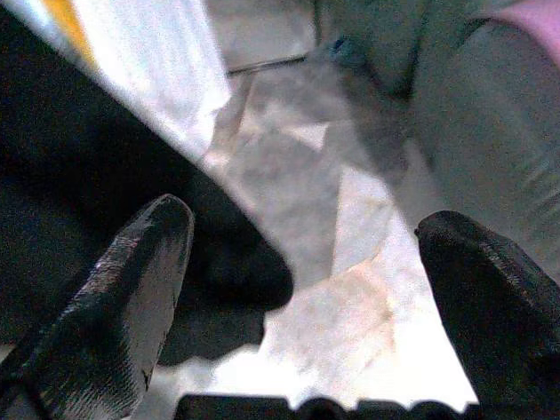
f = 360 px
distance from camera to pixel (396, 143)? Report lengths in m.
~0.957 m.
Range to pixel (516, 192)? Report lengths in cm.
~53.1 cm.
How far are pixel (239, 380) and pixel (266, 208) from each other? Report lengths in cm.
~38.8 cm.
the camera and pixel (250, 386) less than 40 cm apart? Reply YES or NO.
NO.
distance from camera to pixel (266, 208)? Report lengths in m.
~0.887 m.
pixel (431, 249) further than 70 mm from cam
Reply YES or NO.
YES.
